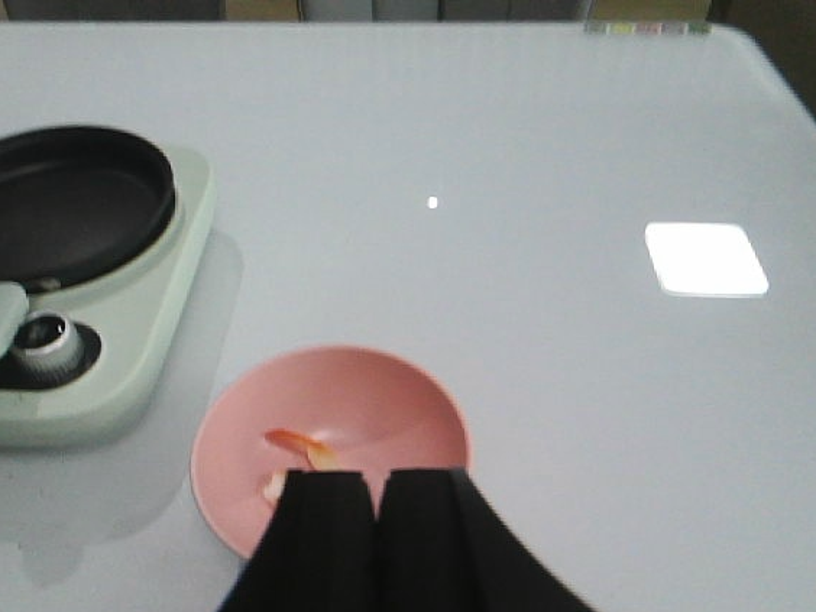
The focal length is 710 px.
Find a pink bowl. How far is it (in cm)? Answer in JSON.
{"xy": [372, 405], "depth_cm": 39.7}
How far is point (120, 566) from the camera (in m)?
0.37
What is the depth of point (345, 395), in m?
0.40
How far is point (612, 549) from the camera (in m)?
0.37
